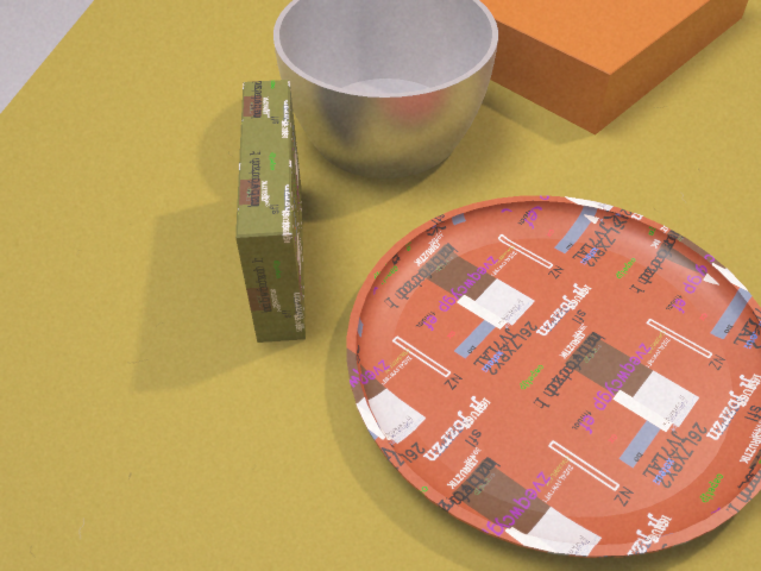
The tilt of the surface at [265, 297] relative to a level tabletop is 90°.
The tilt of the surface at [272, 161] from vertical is 90°.
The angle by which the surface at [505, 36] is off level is 90°.
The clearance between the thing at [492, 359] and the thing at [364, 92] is 34 millimeters.
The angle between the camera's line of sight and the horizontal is 49°.
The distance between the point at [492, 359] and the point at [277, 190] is 109 millimeters.
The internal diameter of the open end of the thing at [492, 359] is 163 millimeters.
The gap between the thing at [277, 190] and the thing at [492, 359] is 19 millimeters.
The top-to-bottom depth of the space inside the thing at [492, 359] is 10 millimeters.
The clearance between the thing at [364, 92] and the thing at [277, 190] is 9 millimeters.
